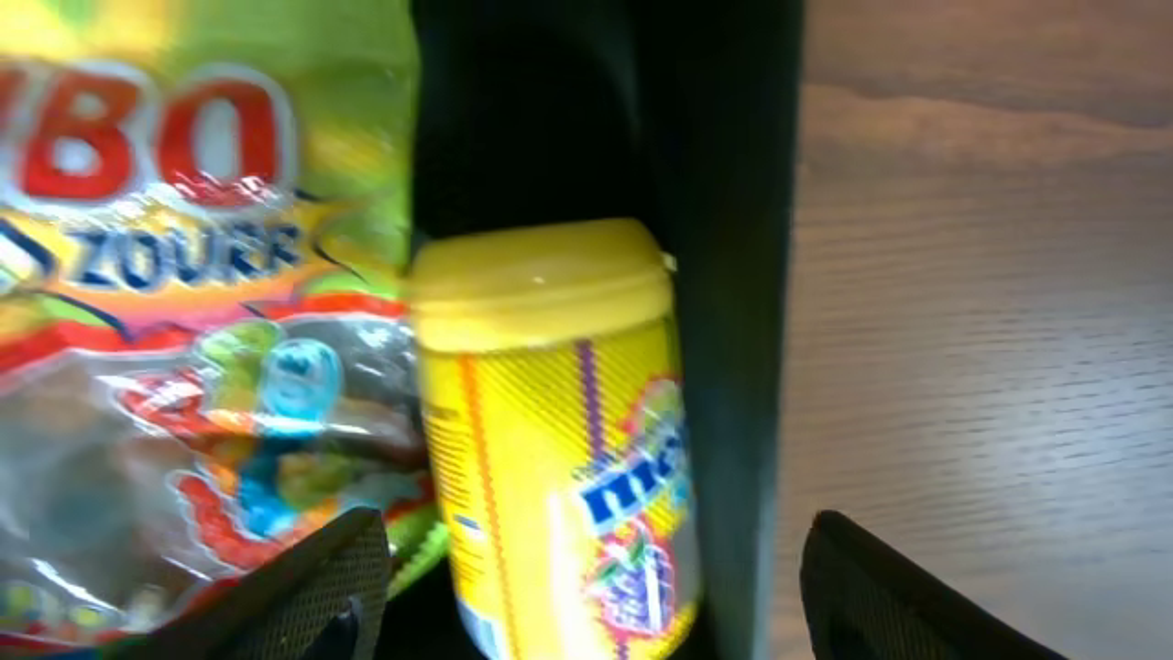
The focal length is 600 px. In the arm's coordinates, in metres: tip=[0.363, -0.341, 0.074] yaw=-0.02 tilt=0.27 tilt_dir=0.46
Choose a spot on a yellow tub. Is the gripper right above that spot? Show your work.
Yellow tub: pixel (552, 461)
Spot straight below the gripper: (560, 469)
Error right in the picture ~ -0.002 m
Error up in the picture ~ 0.001 m
Picture right, in the arm's axes = (cos(yaw), sin(yaw)) = (cos(-0.02), sin(-0.02)) = (1.000, -0.020)
Picture up, in the arm's axes = (-sin(yaw), cos(yaw)) = (0.020, 1.000)
Move = error right * picture right + error up * picture up = -0.002 * (1.000, -0.020) + 0.001 * (0.020, 1.000) = (-0.002, 0.001) m
New position = tip + move = (0.363, -0.341) + (-0.002, 0.001) = (0.361, -0.340) m
Distance to move = sqrt((-0.002)**2 + 0.001**2) = 0.002 m
Lined up (within 0.02 m)? 0.002 < 0.02, so yes
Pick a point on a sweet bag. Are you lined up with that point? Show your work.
Sweet bag: pixel (204, 369)
Spot straight below the gripper: (560, 469)
Error right in the picture ~ -0.072 m
Error up in the picture ~ 0.012 m
Picture right, in the arm's axes = (cos(yaw), sin(yaw)) = (cos(-0.02), sin(-0.02)) = (1.000, -0.020)
Picture up, in the arm's axes = (-sin(yaw), cos(yaw)) = (0.020, 1.000)
Move = error right * picture right + error up * picture up = -0.072 * (1.000, -0.020) + 0.012 * (0.020, 1.000) = (-0.072, 0.013) m
New position = tip + move = (0.363, -0.341) + (-0.072, 0.013) = (0.291, -0.328) m
Distance to move = sqrt((-0.072)**2 + 0.013**2) = 0.073 m
Lined up (within 0.02 m)? 0.073 >= 0.02, so no
